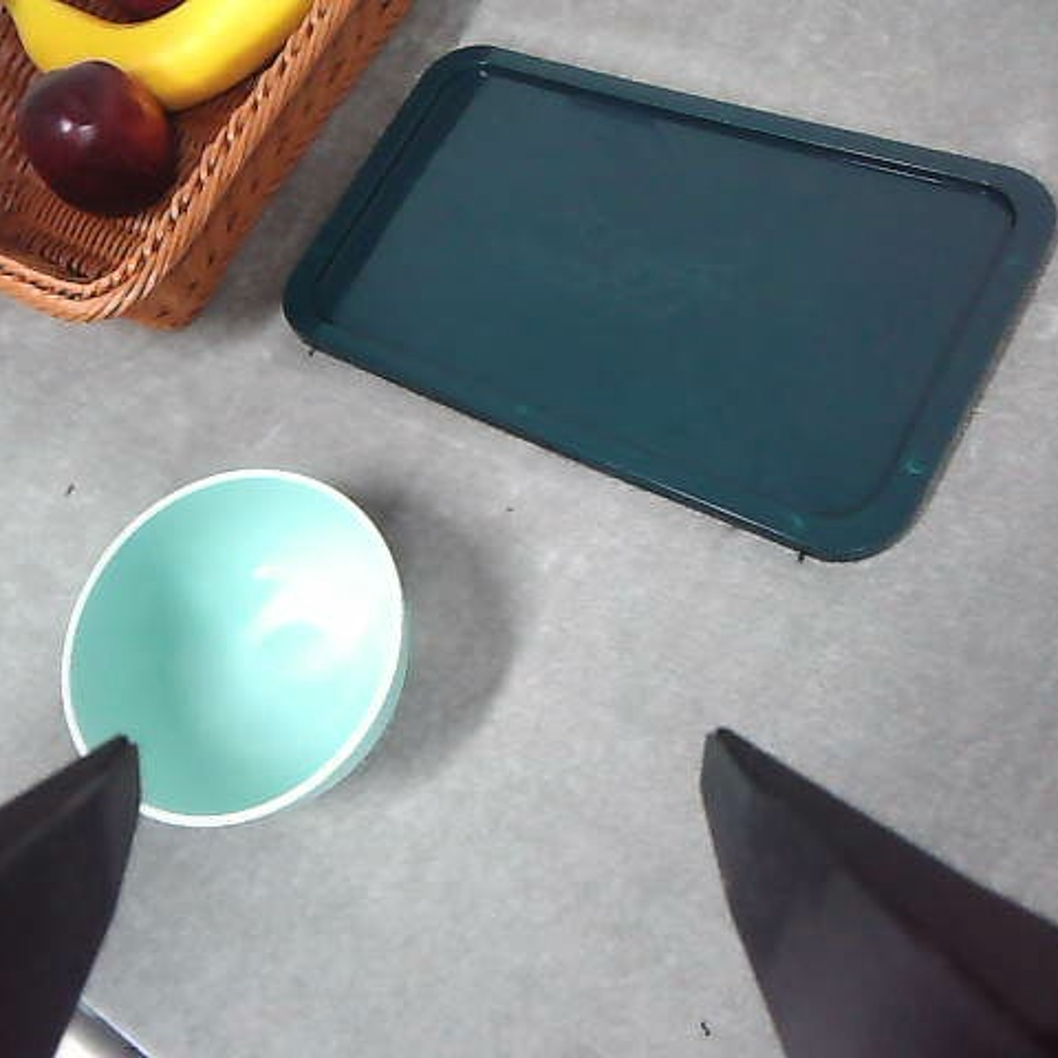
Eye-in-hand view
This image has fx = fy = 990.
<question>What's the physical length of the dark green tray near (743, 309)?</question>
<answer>Approx. 26.8 centimetres.</answer>
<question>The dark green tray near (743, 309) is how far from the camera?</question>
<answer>Approx. 37.3 centimetres.</answer>
